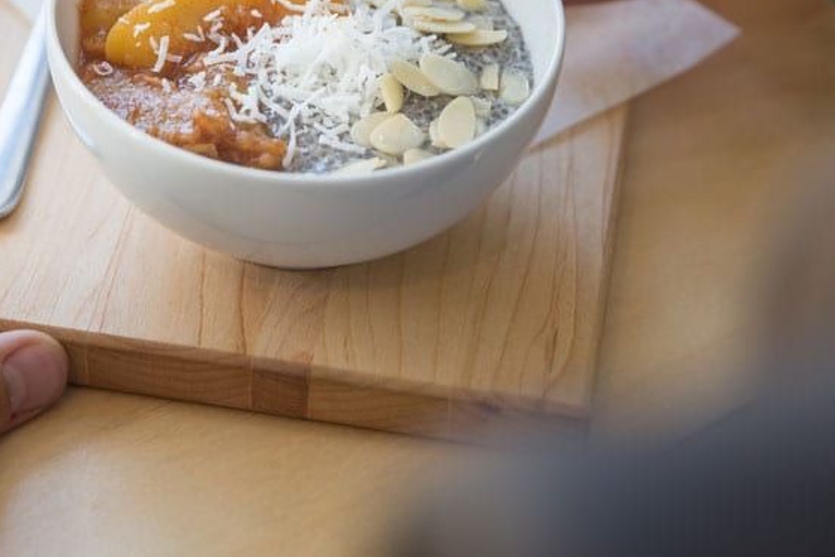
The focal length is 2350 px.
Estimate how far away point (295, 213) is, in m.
0.570
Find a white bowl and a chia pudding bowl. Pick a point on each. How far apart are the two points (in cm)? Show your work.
White bowl: at (274, 195), depth ≈ 56.7 cm
Chia pudding bowl: at (306, 56), depth ≈ 60.7 cm
Difference across the image ≈ 3.4 cm
Depth difference = 60.7 - 56.7 = 4.0 cm
Distance = √(difference across the image² + depth difference²) = √(3.4² + 4.0²) = 5.2 cm
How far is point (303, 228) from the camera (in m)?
0.574
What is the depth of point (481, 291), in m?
0.611
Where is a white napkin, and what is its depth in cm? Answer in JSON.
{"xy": [585, 60], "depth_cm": 68.8}
